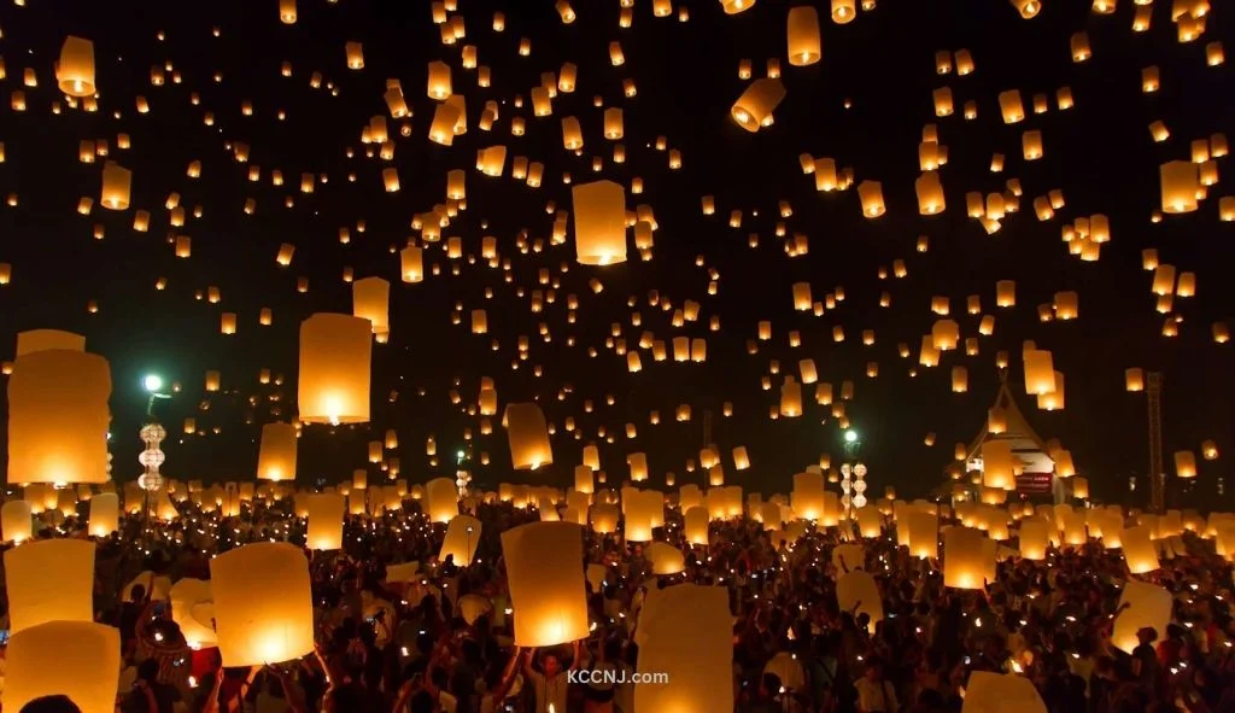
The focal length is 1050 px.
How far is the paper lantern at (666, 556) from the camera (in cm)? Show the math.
Edge pixels: (646, 558), (684, 558)
Physical size ≈ 35.1 cm
Size in pixels = 684 - 646 = 38 px
Depth = focal length * physical size / size in pixels = 1050 * 35.1 / 38 = 969.9 cm
